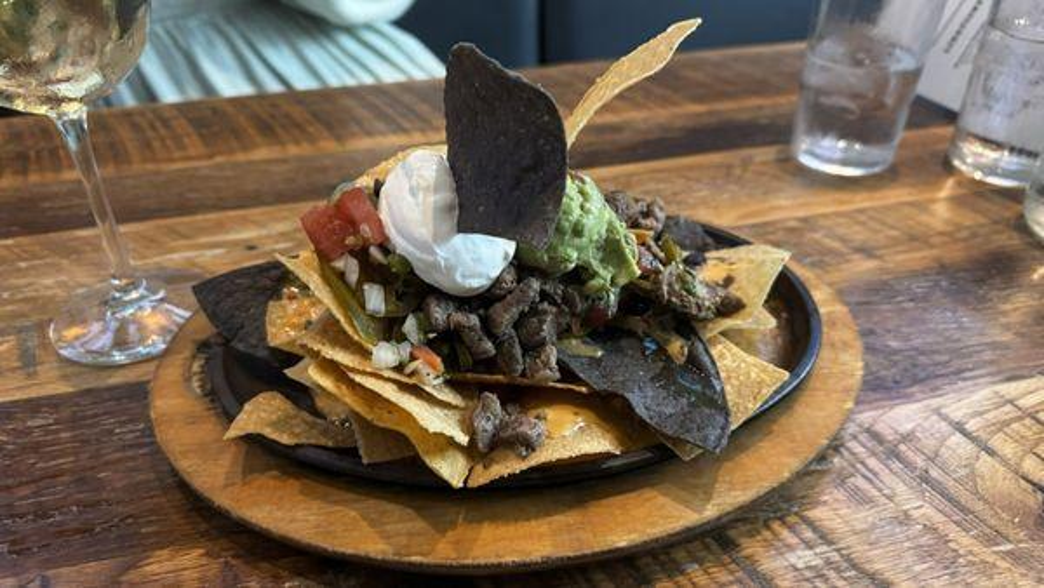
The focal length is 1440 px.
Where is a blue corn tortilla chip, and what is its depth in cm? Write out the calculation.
Location: (503, 150)
Endpoints: (474, 46), (529, 244)
Apparent size = √((529 - 474)² + (244 - 46)²) = 205 px
Actual size ≈ 8.6 cm
Distance = focal length × actual size / apparent size = 1440 × 8.6 / 205 = 60.4 cm
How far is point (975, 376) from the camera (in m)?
0.742
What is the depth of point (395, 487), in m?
0.621
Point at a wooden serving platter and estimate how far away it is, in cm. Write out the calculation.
Location: (500, 510)
Endpoints: (202, 494), (823, 447)
Apparent size = √((823 - 202)² + (494 - 447)²) = 623 px
Actual size ≈ 26.6 cm
Distance = focal length × actual size / apparent size = 1440 × 26.6 / 623 = 61.5 cm
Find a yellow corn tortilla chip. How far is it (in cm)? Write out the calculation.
Location: (566, 434)
Endpoints: (472, 468), (630, 416)
Apparent size = √((630 - 472)² + (468 - 416)²) = 166 px
Actual size ≈ 7.3 cm
Distance = focal length × actual size / apparent size = 1440 × 7.3 / 166 = 63.3 cm
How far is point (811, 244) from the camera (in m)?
0.892
